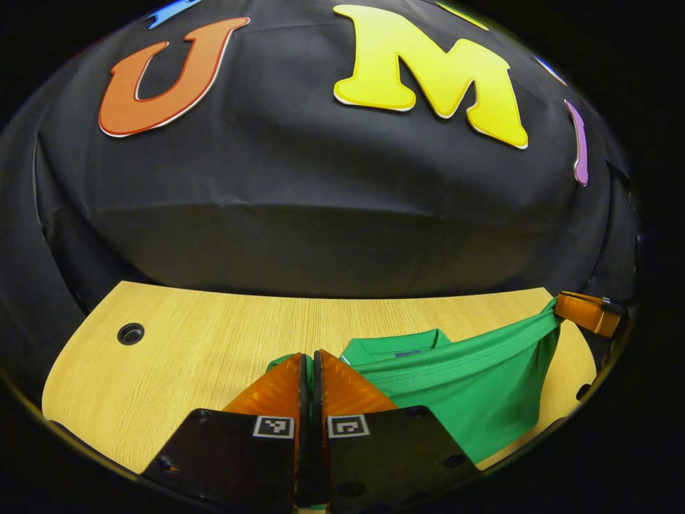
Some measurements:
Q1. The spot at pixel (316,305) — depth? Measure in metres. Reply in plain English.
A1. The range from the camera to the spot at pixel (316,305) is 0.364 m.

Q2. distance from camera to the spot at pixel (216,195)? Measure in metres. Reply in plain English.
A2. The distance between the lens and the spot at pixel (216,195) is 0.268 m.

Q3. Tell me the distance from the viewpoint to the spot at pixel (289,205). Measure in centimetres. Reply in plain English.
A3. From the viewpoint of this photo, the spot at pixel (289,205) is 28.6 cm away.

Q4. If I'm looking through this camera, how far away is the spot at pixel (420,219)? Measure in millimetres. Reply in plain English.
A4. The camera is separated from the spot at pixel (420,219) by 311 mm.

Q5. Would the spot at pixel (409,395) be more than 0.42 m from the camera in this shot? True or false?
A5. false

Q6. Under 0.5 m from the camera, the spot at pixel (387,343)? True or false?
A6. true

